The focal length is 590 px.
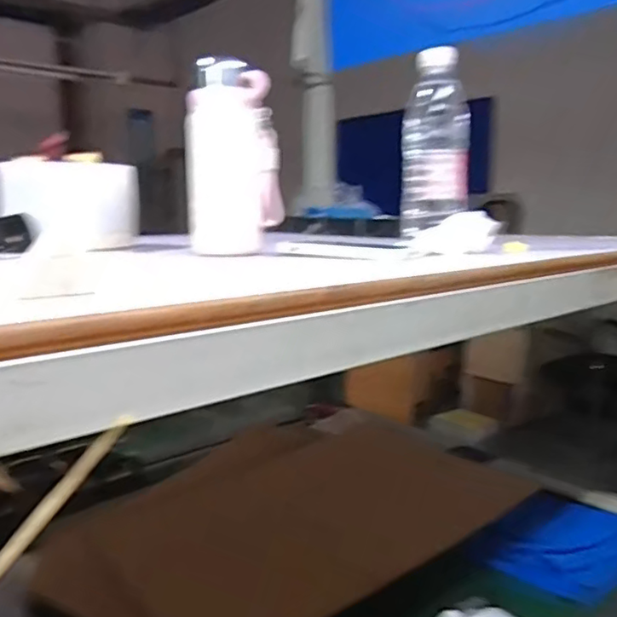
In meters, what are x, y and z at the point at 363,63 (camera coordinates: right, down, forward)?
(0.130, -0.578, 1.396)

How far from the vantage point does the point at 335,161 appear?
148.2 cm

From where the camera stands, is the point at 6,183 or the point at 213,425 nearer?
the point at 6,183

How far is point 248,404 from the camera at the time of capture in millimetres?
1474

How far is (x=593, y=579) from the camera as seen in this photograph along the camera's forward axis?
0.844 meters

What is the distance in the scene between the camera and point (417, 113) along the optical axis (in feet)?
2.262

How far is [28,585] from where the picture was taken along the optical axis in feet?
2.475

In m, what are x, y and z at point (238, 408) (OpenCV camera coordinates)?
(-0.174, 0.248, 1.464)

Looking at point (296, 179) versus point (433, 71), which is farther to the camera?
point (296, 179)

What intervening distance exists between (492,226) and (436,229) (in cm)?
6.1

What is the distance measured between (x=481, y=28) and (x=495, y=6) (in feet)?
0.180

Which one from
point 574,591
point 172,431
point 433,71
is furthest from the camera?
point 172,431

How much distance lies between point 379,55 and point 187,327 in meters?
1.282

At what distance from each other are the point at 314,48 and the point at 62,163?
0.989 metres

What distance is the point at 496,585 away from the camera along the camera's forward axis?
2.668ft

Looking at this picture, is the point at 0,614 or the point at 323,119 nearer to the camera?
the point at 0,614

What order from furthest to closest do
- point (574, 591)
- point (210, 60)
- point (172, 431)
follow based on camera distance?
1. point (172, 431)
2. point (574, 591)
3. point (210, 60)

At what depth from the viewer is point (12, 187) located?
28.71 inches

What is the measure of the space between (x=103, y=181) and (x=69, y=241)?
0.089 metres

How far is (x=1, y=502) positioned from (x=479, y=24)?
4.272 ft

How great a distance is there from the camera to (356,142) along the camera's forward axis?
4.764 ft

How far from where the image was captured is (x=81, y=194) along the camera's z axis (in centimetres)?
75.3

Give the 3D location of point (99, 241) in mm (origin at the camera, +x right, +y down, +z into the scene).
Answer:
(-272, -87, 769)
